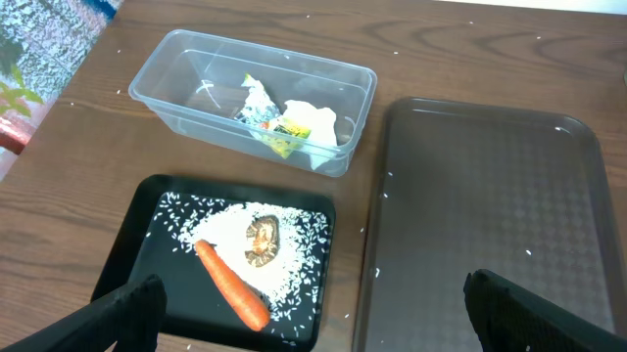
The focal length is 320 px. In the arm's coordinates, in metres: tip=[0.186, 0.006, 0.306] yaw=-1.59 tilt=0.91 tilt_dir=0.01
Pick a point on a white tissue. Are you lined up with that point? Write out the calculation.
White tissue: at (315, 121)
Going straight down, the gripper lands at: (324, 318)
Gap right in the image: about -0.012 m
Gap up in the image: about 0.263 m
Image right, in the arm's axes = (cos(yaw), sin(yaw)) = (cos(-1.59), sin(-1.59)) = (-0.019, -1.000)
Image up, in the arm's axes = (-sin(yaw), cos(yaw)) = (1.000, -0.019)
Move = gap right * image right + gap up * image up = -0.012 * (-0.019, -1.000) + 0.263 * (1.000, -0.019) = (0.263, 0.007) m
New position = tip + move = (0.186, 0.006) + (0.263, 0.007) = (0.449, 0.013) m
Length of the move = sqrt(0.263^2 + 0.007^2) = 0.263 m
Lined up (within 0.02 m)? 0.263 >= 0.02, so no
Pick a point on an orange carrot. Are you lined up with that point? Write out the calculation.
Orange carrot: at (232, 285)
Going straight down, the gripper lands at: (324, 318)
Gap right in the image: about -0.109 m
Gap up in the image: about 0.035 m
Image right, in the arm's axes = (cos(yaw), sin(yaw)) = (cos(-1.59), sin(-1.59)) = (-0.019, -1.000)
Image up, in the arm's axes = (-sin(yaw), cos(yaw)) = (1.000, -0.019)
Move = gap right * image right + gap up * image up = -0.109 * (-0.019, -1.000) + 0.035 * (1.000, -0.019) = (0.037, 0.108) m
New position = tip + move = (0.186, 0.006) + (0.037, 0.108) = (0.223, 0.114) m
Length of the move = sqrt(0.037^2 + 0.108^2) = 0.114 m
Lined up (within 0.02 m)? 0.114 >= 0.02, so no
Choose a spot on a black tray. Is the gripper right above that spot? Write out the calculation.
Black tray: at (168, 220)
Going straight down, the gripper lands at: (324, 318)
Gap right in the image: about -0.216 m
Gap up in the image: about 0.122 m
Image right, in the arm's axes = (cos(yaw), sin(yaw)) = (cos(-1.59), sin(-1.59)) = (-0.019, -1.000)
Image up, in the arm's axes = (-sin(yaw), cos(yaw)) = (1.000, -0.019)
Move = gap right * image right + gap up * image up = -0.216 * (-0.019, -1.000) + 0.122 * (1.000, -0.019) = (0.126, 0.214) m
New position = tip + move = (0.186, 0.006) + (0.126, 0.214) = (0.312, 0.220) m
Length of the move = sqrt(0.126^2 + 0.214^2) = 0.248 m
Lined up (within 0.02 m)? 0.248 >= 0.02, so no
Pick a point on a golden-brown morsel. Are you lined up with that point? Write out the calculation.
Golden-brown morsel: at (262, 240)
Going straight down, the gripper lands at: (324, 318)
Gap right in the image: about -0.079 m
Gap up in the image: about 0.090 m
Image right, in the arm's axes = (cos(yaw), sin(yaw)) = (cos(-1.59), sin(-1.59)) = (-0.019, -1.000)
Image up, in the arm's axes = (-sin(yaw), cos(yaw)) = (1.000, -0.019)
Move = gap right * image right + gap up * image up = -0.079 * (-0.019, -1.000) + 0.090 * (1.000, -0.019) = (0.092, 0.077) m
New position = tip + move = (0.186, 0.006) + (0.092, 0.077) = (0.278, 0.083) m
Length of the move = sqrt(0.092^2 + 0.077^2) = 0.120 m
Lined up (within 0.02 m)? 0.120 >= 0.02, so no
